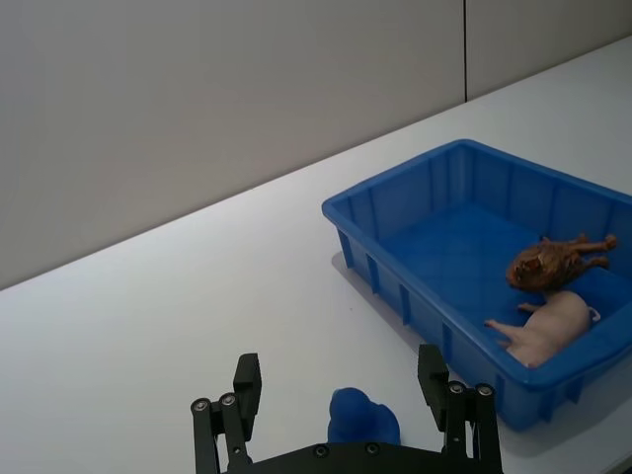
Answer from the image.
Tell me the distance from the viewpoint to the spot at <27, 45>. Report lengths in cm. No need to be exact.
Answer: 41 cm.
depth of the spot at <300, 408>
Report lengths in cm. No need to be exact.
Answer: 28 cm.
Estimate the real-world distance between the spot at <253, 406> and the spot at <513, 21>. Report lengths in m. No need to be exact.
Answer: 0.73 m.
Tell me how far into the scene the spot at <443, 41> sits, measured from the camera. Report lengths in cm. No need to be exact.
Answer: 61 cm.
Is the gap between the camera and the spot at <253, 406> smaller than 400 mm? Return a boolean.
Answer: True
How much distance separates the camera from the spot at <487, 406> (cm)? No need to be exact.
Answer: 14 cm.
